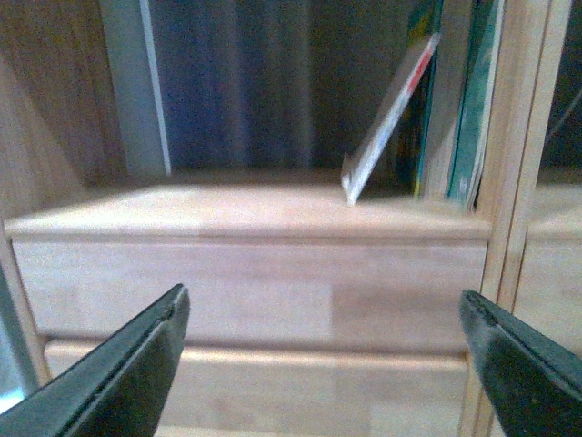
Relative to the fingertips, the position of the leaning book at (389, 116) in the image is higher.
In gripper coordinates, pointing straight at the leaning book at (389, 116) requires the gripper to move down.
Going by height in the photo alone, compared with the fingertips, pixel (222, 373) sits lower.
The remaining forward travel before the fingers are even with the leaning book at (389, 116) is 13.8 in.
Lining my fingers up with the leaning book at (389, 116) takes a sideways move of 4.2 in right.
